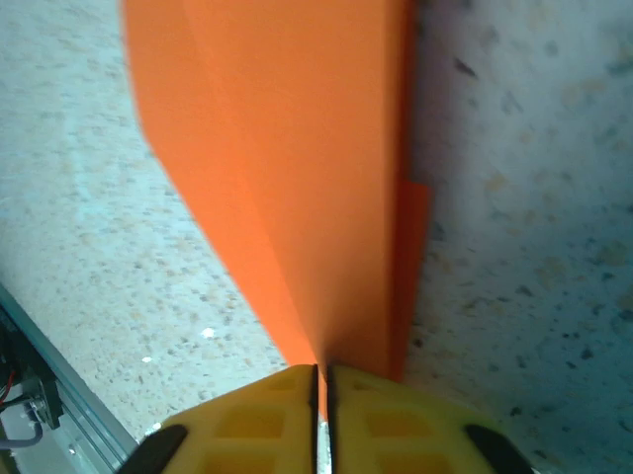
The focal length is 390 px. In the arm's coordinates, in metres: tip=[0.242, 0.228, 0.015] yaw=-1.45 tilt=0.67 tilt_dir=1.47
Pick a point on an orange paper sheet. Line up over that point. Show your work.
Orange paper sheet: at (271, 103)
Going straight down, the gripper lands at: (346, 365)
Offset right in the image ≈ -0.013 m
Offset up in the image ≈ 0.064 m
Image right, in the arm's axes = (cos(yaw), sin(yaw)) = (cos(-1.45), sin(-1.45)) = (0.121, -0.993)
Image up, in the arm's axes = (-sin(yaw), cos(yaw)) = (0.993, 0.121)
Move = offset right * image right + offset up * image up = -0.013 * (0.121, -0.993) + 0.064 * (0.993, 0.121) = (0.062, 0.021) m
Goal = tip + move = (0.242, 0.228) + (0.062, 0.021) = (0.304, 0.249) m
Length of the move = sqrt(0.062^2 + 0.021^2) = 0.065 m
Lined up already (within 0.02 m)? 0.065 >= 0.02, so no
